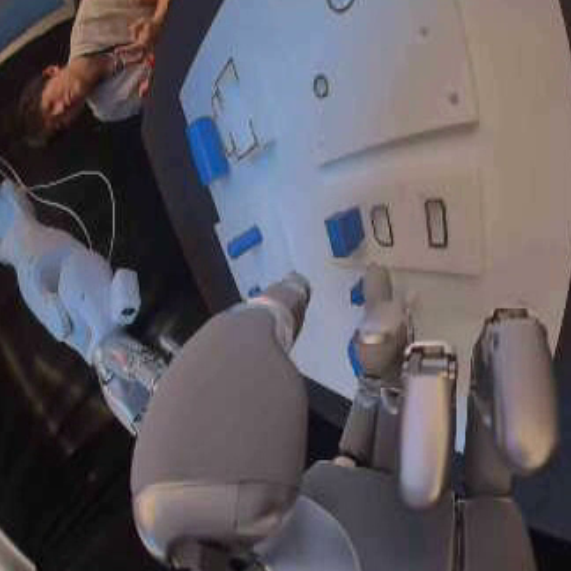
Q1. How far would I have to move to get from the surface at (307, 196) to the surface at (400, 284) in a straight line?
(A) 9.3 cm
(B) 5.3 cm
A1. A

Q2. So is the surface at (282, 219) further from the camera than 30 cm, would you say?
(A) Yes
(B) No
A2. B

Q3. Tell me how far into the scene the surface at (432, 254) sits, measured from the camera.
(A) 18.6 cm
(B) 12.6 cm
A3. B

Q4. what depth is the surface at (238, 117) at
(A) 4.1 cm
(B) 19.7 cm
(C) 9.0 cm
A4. B

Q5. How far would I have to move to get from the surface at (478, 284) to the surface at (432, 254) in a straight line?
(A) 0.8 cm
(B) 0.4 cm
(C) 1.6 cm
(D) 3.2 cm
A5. D

